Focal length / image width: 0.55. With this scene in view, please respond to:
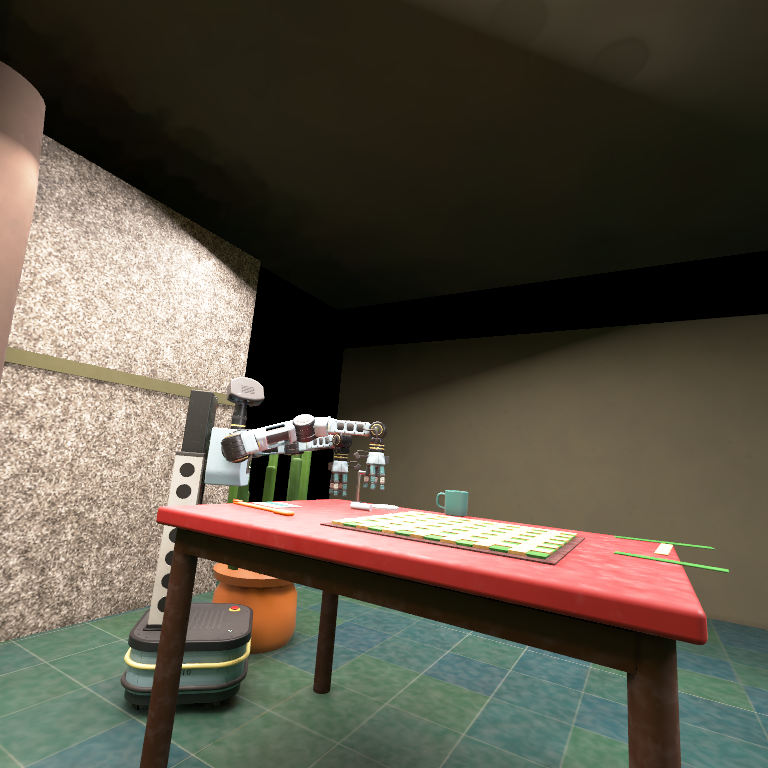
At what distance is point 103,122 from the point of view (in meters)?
2.69

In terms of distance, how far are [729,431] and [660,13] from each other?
9.478 ft

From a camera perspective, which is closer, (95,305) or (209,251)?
(95,305)

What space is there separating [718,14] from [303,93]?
1.90 meters

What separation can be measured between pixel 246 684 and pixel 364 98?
2860mm

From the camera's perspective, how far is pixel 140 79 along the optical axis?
2357 millimetres

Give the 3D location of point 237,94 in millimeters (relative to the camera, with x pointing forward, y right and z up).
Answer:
(2405, -804, 1588)

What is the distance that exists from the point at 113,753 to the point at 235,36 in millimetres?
2861

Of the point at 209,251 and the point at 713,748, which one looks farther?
the point at 209,251

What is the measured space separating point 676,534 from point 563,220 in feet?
8.49

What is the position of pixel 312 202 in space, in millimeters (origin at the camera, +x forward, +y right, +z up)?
(3360, -548, 1391)

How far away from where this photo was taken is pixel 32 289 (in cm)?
212.1

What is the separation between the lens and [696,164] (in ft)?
8.71

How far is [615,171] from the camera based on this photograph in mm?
2769

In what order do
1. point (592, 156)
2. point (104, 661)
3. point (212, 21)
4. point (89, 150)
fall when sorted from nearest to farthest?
point (104, 661), point (212, 21), point (592, 156), point (89, 150)

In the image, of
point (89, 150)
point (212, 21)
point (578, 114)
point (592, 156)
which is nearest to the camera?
point (212, 21)

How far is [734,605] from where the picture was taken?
10.398 feet

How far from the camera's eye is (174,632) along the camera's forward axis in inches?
47.68

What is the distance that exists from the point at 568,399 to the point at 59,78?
4226 millimetres

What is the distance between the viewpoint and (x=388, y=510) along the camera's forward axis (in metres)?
1.67

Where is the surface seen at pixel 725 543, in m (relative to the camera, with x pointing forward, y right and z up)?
(3.262, 2.541, -1.187)

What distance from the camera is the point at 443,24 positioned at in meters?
1.94

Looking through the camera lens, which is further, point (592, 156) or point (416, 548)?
point (592, 156)
